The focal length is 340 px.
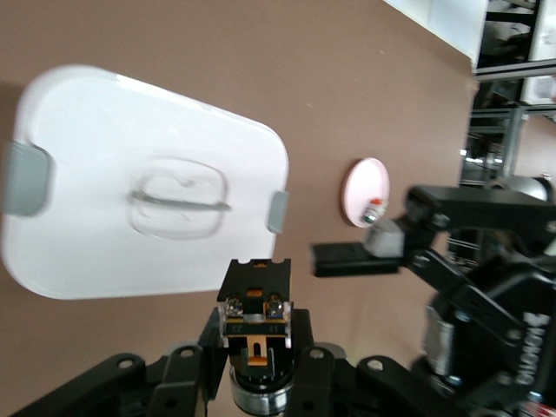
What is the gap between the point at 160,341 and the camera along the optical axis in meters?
0.596

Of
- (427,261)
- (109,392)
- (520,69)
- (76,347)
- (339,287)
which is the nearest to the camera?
(109,392)

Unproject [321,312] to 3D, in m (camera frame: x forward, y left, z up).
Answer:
(0.887, -0.106, -0.264)

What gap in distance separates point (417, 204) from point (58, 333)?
20.90 inches

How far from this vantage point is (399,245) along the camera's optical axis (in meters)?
0.183

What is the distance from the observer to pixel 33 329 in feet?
1.519

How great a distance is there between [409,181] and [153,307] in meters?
0.835

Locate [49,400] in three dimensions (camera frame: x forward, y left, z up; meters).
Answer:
(0.095, 0.065, -0.053)

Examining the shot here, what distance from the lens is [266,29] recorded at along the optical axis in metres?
0.617

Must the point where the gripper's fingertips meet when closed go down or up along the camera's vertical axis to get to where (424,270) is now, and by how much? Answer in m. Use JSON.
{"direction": "up", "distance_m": 0.031}

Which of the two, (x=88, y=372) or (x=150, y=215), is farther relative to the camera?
(x=150, y=215)

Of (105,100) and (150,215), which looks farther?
(150,215)

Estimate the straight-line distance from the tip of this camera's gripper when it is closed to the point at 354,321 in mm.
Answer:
907

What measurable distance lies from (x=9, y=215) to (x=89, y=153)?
89 mm

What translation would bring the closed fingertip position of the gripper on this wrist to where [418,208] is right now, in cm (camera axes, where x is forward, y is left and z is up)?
(1.3, -8.3, 6.4)

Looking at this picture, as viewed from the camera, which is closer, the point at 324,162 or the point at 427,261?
the point at 427,261

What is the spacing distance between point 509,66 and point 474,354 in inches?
51.30

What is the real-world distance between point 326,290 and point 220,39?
63.2cm

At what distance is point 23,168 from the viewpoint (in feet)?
0.985

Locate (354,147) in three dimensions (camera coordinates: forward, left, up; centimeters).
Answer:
(84.8, -18.5, 16.4)

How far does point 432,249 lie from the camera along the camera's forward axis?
17.9cm

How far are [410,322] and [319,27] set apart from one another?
1070mm

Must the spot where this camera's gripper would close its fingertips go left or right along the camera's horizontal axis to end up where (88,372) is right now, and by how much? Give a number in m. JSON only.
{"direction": "left", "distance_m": 0.050}

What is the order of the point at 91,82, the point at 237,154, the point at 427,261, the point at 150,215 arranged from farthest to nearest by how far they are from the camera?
the point at 237,154 → the point at 150,215 → the point at 91,82 → the point at 427,261

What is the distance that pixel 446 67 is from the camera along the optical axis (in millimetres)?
1084

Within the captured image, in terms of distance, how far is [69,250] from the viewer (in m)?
0.339

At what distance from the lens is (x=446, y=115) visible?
1147 millimetres
